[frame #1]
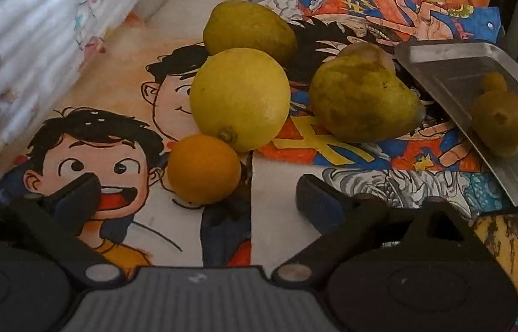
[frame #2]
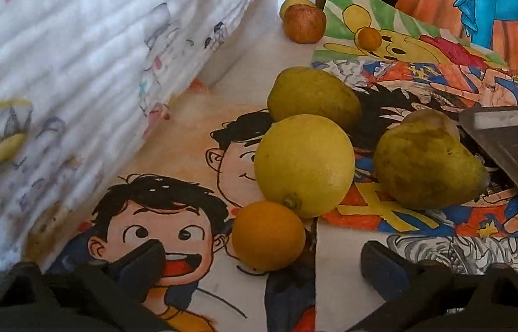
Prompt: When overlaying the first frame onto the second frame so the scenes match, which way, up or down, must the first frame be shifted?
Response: down

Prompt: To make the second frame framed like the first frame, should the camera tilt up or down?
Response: down

